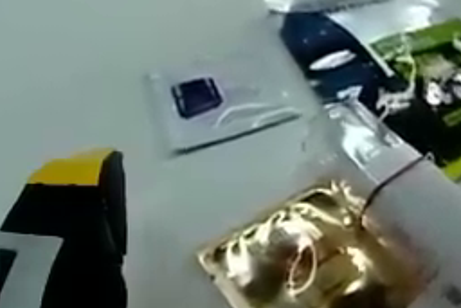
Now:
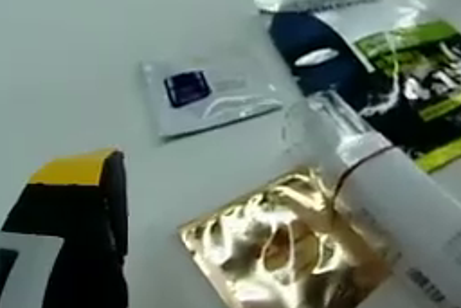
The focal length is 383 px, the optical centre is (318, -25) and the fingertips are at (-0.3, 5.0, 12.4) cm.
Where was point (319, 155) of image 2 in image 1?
[343, 168]
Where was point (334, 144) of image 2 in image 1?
[359, 157]
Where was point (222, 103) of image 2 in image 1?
[235, 112]
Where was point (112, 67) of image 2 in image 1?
[115, 74]
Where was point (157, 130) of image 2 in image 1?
[167, 143]
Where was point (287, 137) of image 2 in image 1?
[307, 148]
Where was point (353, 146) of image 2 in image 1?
[382, 159]
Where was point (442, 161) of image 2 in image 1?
out of view
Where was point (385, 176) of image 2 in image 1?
[418, 190]
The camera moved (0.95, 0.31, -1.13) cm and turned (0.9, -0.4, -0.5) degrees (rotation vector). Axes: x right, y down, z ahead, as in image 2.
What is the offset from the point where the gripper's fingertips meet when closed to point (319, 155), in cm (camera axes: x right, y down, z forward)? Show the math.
In image 1: (343, 168)
Lens distortion: too large to triangulate
Depth by eye ≈ 14.0 cm
Right of the camera ≈ 0.0 cm
Down from the camera ≈ 7.1 cm
From the fingertips = (right, down, depth) − fingertips = (0.0, 7.1, 14.0) − (-0.3, 5.0, 12.4) = (0.3, 2.1, 1.6) cm
Is that point where the fingertips would close? no
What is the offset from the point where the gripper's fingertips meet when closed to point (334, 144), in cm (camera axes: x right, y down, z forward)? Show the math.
In image 1: (359, 157)
Lens distortion: too large to triangulate
Depth by eye ≈ 13.9 cm
Right of the camera ≈ 0.6 cm
Down from the camera ≈ 6.6 cm
From the fingertips = (right, down, depth) − fingertips = (0.6, 6.6, 13.9) − (-0.3, 5.0, 12.4) = (0.9, 1.6, 1.5) cm
Is that point where the fingertips would close? maybe
